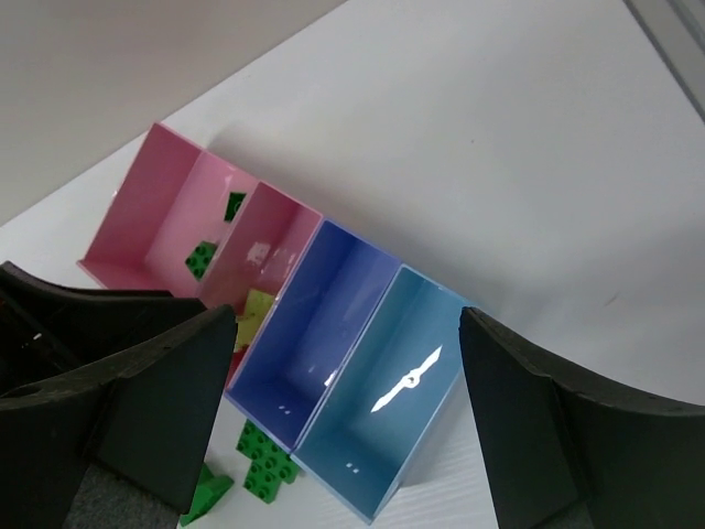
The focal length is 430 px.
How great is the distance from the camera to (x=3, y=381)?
0.243 metres

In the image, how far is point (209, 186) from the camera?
18.77 inches

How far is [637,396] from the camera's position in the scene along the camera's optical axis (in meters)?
0.075

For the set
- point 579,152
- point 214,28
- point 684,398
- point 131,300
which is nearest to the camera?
point 131,300

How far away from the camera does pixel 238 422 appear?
0.423 m

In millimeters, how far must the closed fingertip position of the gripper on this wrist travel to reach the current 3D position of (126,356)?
70

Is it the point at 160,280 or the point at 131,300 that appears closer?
the point at 131,300

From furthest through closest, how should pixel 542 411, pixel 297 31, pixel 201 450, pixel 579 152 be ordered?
pixel 297 31 > pixel 579 152 > pixel 201 450 > pixel 542 411

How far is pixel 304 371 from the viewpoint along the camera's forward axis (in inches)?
15.89

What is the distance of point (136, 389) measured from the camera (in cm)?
8.7

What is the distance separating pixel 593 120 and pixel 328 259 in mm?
246

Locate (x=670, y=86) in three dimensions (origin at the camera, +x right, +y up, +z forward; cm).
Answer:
(23.9, 13.6, 33.2)

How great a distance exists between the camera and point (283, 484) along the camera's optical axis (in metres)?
0.396

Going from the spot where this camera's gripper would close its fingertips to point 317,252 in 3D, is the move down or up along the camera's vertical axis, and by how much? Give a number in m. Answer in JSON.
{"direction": "up", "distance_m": 0.026}

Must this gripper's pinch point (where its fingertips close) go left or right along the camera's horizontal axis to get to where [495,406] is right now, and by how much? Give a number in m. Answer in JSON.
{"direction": "right", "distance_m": 0.040}

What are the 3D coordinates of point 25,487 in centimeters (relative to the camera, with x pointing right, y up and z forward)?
(-4.8, -3.2, 6.1)

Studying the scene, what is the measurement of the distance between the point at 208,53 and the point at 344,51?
0.148 m

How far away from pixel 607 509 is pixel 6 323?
0.994ft

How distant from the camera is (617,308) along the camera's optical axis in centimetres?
32.2

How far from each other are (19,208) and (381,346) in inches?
22.18

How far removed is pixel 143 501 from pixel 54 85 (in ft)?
1.625

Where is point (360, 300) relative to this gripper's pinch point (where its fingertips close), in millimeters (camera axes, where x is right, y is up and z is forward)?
(4, -16, 245)

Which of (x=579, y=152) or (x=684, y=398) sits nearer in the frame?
(x=684, y=398)

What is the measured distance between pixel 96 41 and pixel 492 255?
419 millimetres

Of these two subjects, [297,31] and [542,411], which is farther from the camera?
[297,31]

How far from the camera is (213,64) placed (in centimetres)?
47.8

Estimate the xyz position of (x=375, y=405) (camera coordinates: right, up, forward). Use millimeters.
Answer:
(11, -125, 375)
